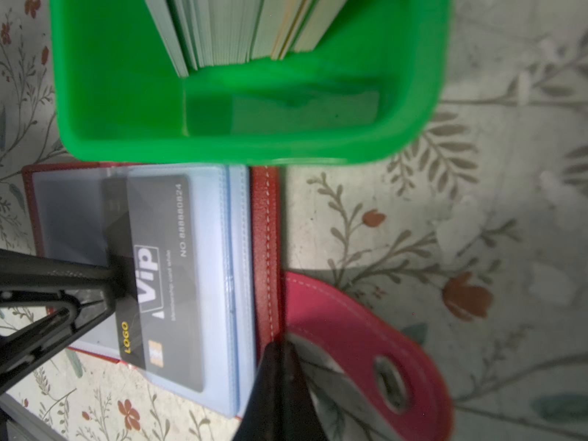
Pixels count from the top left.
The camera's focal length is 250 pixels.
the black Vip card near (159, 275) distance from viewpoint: 4.1 inches
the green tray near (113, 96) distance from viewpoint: 2.9 inches
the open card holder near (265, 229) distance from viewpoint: 3.4 inches
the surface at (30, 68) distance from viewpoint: 5.5 inches
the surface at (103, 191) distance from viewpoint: 4.4 inches
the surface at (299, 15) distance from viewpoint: 2.4 inches
